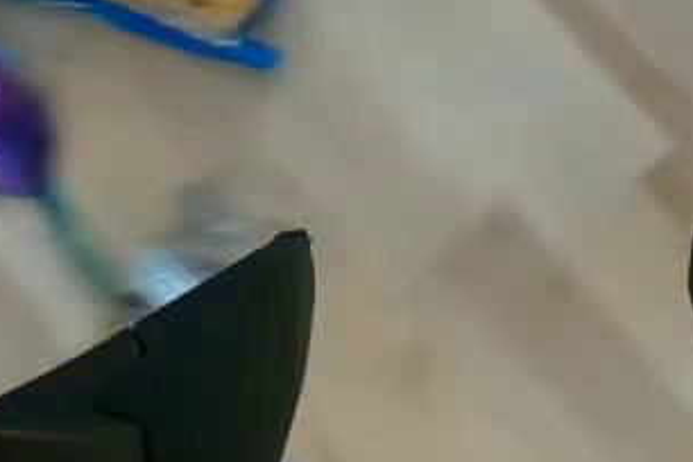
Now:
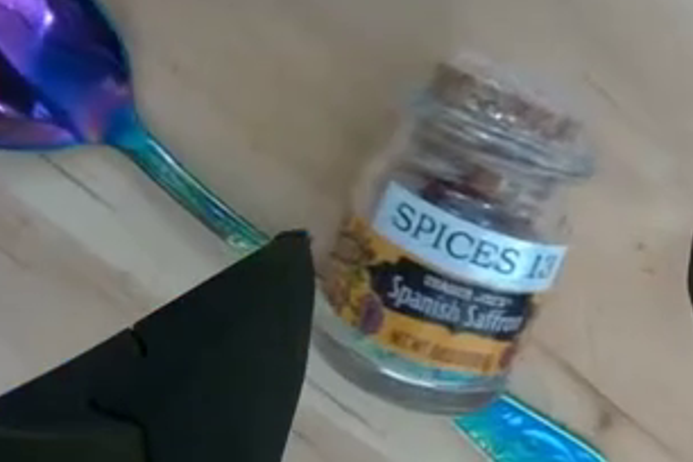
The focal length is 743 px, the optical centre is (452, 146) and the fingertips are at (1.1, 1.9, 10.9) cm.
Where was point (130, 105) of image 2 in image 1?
[48, 174]
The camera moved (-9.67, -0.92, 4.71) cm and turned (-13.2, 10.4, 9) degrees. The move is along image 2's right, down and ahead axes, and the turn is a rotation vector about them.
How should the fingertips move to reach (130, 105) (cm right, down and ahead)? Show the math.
Match in image 1: (48, 174)
Lens distortion: small
Corrected for the turn = (48, 174) rotated by (13.2, -10.4, -9) degrees = (-156, 78)
Parallax in x = -156 - 130 = -286 px
Pixels from centre = -156 - 452 = -608 px
Depth = (focal length * move right - pixels from centre * move ahead) / parallax = (743 * (-9.67) - (-608) * 4.71) / (-286) = (-7184.81 - (-2863.68)) / (-286) = -4321.13 / (-286) = 15.1 cm
Right of the camera = (x - centre x) * depth / focal length = (130 - 452) * 15.1 / 743 = -6.5 cm
Down from the camera = (y - centre y) * depth / focal length = (105 - 146) * 15.1 / 743 = -0.8 cm
Offset = (right, down, depth) - fingertips = (-6.5, -0.8, 15.1) - (1.1, 1.9, 10.9) = (-7.6, -2.7, 4.2) cm
If I closed now, would that point be between the fingertips? no
